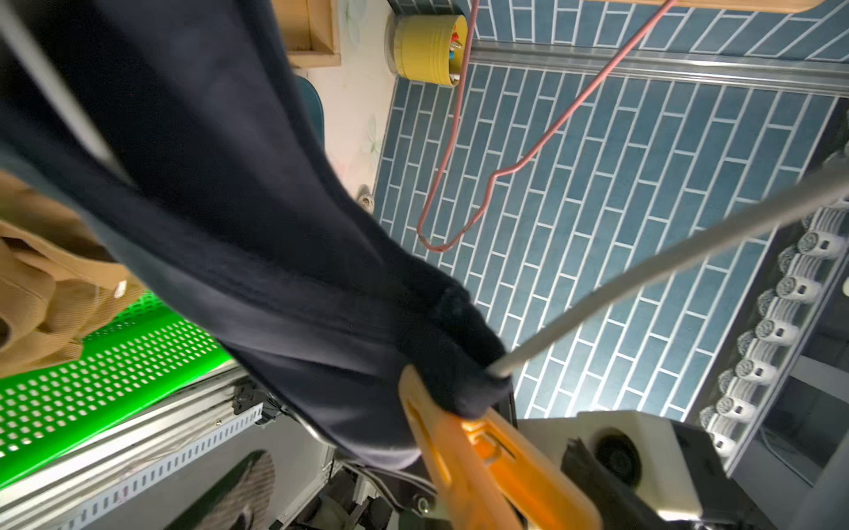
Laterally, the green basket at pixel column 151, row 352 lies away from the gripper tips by 0.33 meters left.
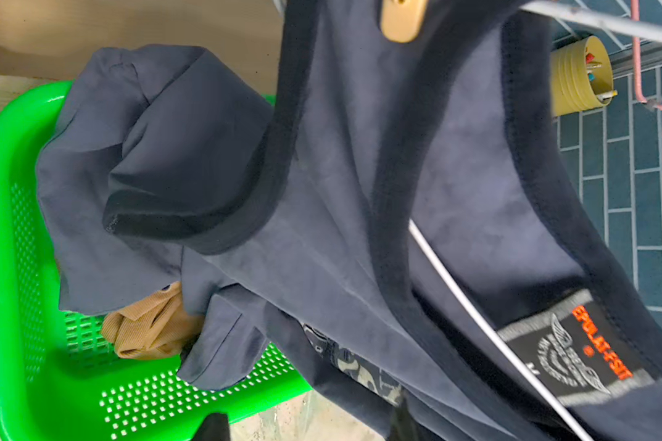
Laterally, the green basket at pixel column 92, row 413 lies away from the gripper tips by 0.17 meters left.
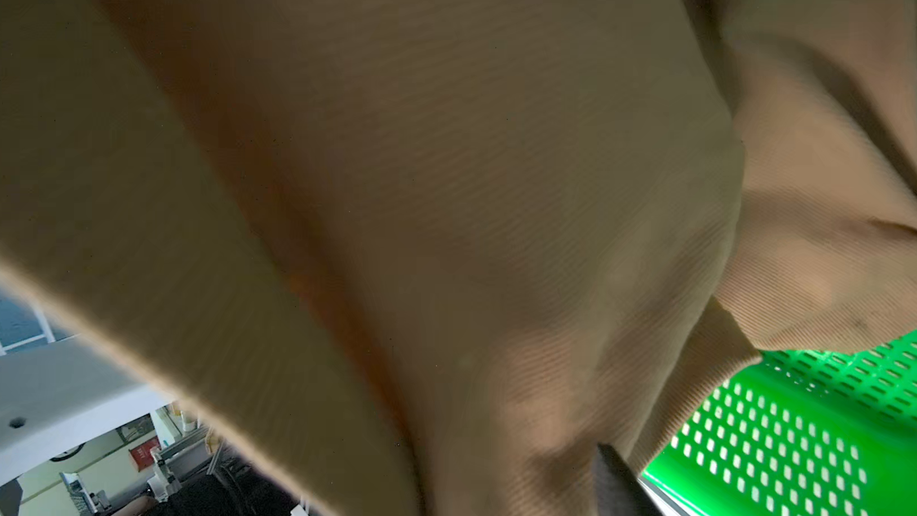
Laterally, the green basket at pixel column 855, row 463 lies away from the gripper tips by 0.20 meters right.
